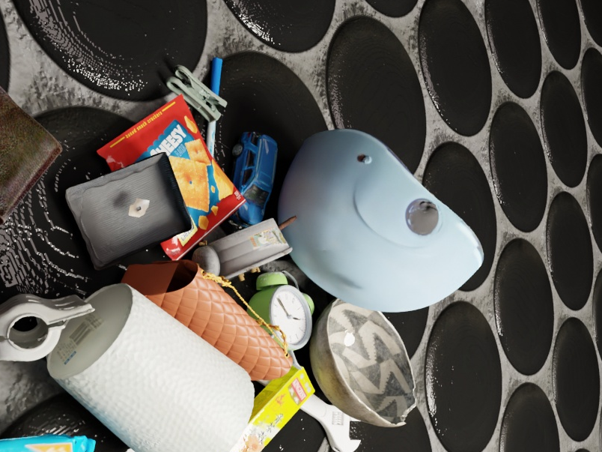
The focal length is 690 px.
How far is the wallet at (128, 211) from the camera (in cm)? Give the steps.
Edges: (80, 230), (180, 192)
Actual span ≈ 11.0 cm
Span in the image = √((180 - 80)² + (230 - 192)²) = 107 px
Depth = focal length · actual span / span in the image = 690 · 11.0 / 107 = 70.9 cm
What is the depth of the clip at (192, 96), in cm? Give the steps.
Edges: (173, 75), (221, 115)
Actual span ≈ 7.3 cm
Span in the image = √((221 - 173)² + (115 - 75)²) = 62 px
Depth = focal length · actual span / span in the image = 690 · 7.3 / 62 = 81.2 cm
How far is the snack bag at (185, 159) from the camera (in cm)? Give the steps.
Edges: (137, 122), (209, 232)
Actual span ≈ 14.5 cm
Span in the image = √((209 - 137)² + (232 - 122)²) = 131 px
Depth = focal length · actual span / span in the image = 690 · 14.5 / 131 = 76.4 cm
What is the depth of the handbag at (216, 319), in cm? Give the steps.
Edges: (134, 264), (283, 376)
Actual span ≈ 19.4 cm
Span in the image = √((283 - 134)² + (376 - 264)²) = 186 px
Depth = focal length · actual span / span in the image = 690 · 19.4 / 186 = 72.0 cm
